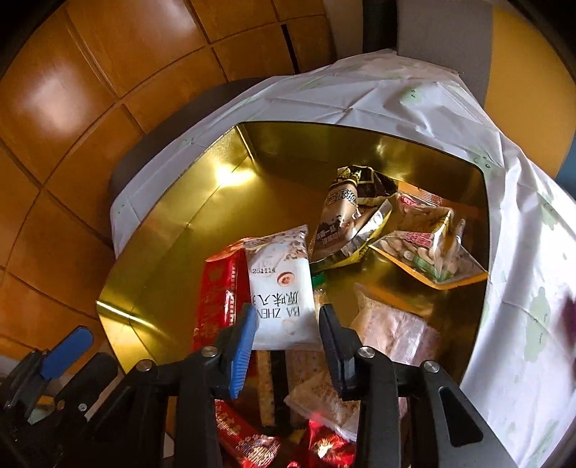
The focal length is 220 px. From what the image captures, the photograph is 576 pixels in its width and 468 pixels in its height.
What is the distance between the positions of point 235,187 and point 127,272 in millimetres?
157

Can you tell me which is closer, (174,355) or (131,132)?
(174,355)

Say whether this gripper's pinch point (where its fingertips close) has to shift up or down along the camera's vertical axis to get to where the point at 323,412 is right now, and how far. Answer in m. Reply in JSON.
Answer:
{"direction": "down", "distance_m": 0.046}

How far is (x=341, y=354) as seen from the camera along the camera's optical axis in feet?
0.254

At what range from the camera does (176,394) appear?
61 mm

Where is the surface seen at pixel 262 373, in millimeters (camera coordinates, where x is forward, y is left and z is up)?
(123, 14, -76)

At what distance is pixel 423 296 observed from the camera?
5.31 inches

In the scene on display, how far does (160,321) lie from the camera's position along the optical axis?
191mm

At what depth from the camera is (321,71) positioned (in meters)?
0.435

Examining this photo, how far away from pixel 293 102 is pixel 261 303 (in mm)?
355

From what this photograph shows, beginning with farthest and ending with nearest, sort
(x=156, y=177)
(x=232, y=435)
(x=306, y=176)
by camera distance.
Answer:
(x=156, y=177)
(x=306, y=176)
(x=232, y=435)

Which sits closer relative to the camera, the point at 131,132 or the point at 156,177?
the point at 156,177

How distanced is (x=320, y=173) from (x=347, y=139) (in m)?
0.047

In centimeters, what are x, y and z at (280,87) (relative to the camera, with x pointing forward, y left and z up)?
(38.8, 1.2, 35.8)

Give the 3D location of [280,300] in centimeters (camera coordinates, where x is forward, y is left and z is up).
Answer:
(12.9, 0.4, -2.9)

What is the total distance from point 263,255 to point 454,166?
0.173m

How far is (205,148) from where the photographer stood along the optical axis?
0.332 metres

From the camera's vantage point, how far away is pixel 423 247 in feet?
0.376

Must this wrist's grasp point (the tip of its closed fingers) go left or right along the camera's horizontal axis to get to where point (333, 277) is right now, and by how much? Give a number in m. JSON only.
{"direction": "right", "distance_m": 0.033}

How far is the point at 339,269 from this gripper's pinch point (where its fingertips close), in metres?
0.055

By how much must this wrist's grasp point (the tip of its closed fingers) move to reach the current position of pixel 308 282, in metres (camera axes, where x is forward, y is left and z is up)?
(0.006, -0.013, 0.018)

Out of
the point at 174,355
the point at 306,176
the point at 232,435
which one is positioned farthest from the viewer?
the point at 306,176

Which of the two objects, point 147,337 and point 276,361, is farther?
point 147,337

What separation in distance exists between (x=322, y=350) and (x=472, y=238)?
124mm

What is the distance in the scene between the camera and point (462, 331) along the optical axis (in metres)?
0.089

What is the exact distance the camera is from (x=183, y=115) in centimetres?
50.4

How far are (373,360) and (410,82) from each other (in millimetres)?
436
